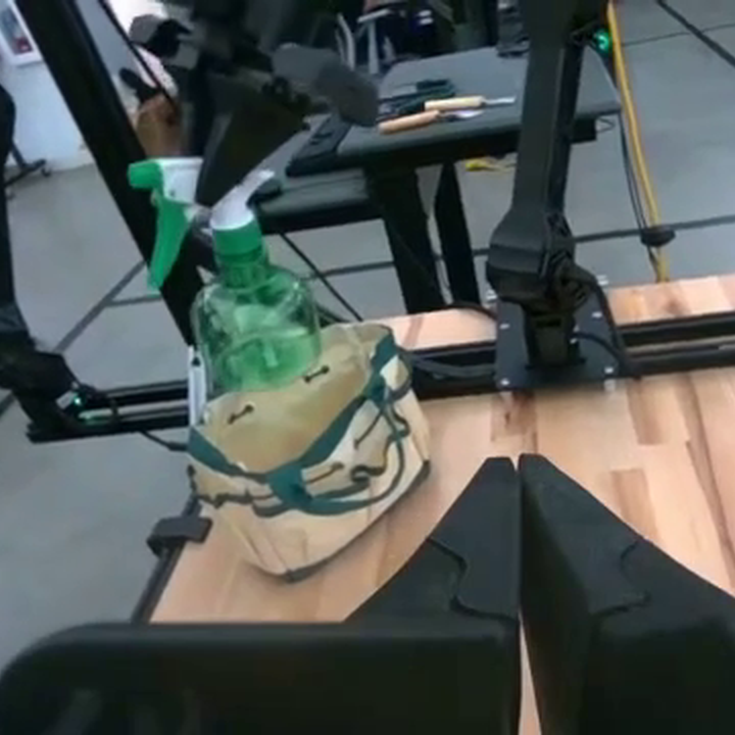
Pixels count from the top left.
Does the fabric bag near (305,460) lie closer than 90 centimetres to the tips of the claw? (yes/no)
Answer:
Yes
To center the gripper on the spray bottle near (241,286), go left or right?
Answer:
left
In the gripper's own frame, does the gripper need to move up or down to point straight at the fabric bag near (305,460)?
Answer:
down
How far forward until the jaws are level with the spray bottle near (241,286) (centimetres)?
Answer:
33.6
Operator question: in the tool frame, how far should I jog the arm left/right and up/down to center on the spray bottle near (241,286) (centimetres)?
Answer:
15.1 to the left and 4.7 down
